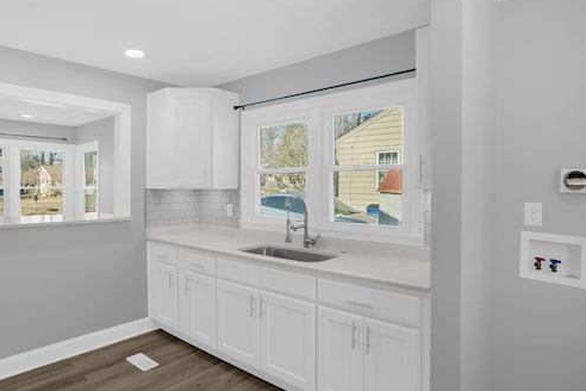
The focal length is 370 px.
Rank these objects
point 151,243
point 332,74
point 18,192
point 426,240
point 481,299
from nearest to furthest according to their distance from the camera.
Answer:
point 481,299 → point 426,240 → point 332,74 → point 151,243 → point 18,192

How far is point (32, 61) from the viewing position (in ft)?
9.18

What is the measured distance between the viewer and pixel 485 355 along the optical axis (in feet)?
6.96

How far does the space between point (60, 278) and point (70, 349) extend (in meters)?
0.62

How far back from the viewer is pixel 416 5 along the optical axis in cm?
224

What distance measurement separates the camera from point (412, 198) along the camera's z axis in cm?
265

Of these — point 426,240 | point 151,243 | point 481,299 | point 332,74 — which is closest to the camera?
point 481,299

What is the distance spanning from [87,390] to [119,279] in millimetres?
1070

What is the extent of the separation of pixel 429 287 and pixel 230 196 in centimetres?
240

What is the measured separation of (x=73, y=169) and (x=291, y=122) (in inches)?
193

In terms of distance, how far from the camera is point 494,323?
7.59 ft

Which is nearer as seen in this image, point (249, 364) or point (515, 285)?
point (515, 285)

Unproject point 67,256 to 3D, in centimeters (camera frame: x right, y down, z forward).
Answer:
(-196, 53, 308)

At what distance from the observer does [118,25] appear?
7.88 ft

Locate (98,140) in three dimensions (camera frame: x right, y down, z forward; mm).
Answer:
(-3124, -887, 5703)

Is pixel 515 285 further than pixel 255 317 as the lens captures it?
No

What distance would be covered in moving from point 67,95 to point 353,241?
266cm

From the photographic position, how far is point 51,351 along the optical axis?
9.63 ft

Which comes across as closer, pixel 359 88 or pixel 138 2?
pixel 138 2

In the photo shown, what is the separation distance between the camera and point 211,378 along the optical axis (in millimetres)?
2765

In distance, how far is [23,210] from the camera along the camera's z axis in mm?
5932

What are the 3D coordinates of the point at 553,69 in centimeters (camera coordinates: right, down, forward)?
(141, -68, 212)

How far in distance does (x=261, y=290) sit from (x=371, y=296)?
2.78 ft
